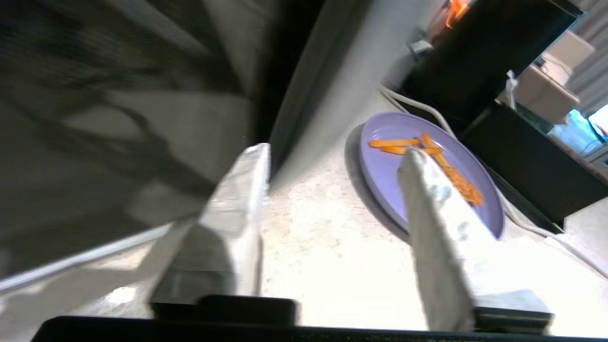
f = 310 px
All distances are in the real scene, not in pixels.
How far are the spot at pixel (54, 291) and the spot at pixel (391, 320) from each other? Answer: Best guess: 22.2cm.
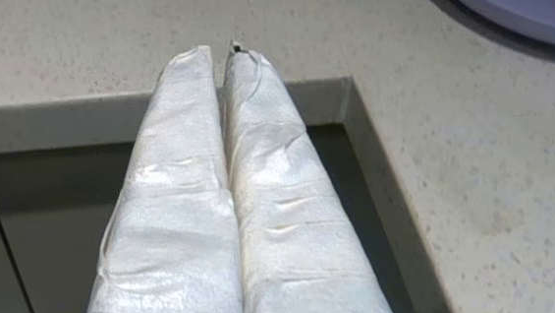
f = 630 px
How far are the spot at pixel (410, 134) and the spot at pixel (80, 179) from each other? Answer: Best guess: 17.7cm.
